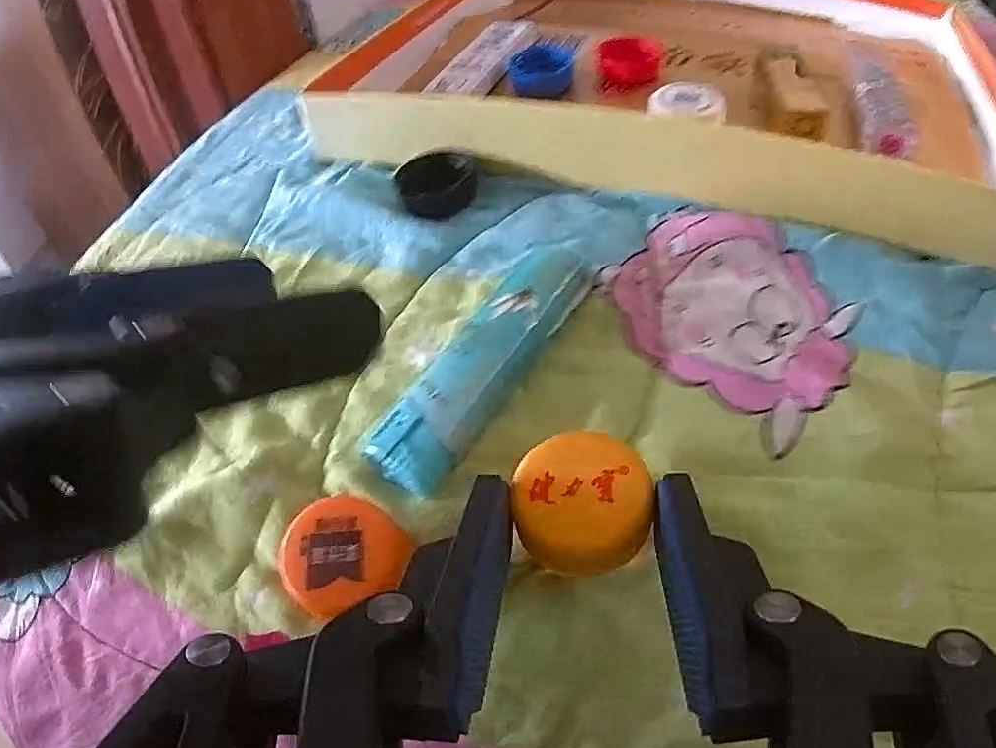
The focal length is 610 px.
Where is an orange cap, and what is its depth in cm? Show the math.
Location: (583, 489)
Opposite edges: (582, 431), (582, 574)
Size in the image = 574 - 431 = 143 px
Real size: about 2.9 cm
Distance from the camera = focal length * real size / size in the image = 610 * 2.9 / 143 = 12.4 cm
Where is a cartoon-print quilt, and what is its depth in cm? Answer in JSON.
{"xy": [936, 445], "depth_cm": 13.9}
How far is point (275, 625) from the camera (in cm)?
11.6
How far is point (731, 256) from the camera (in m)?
0.184
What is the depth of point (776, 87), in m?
0.224
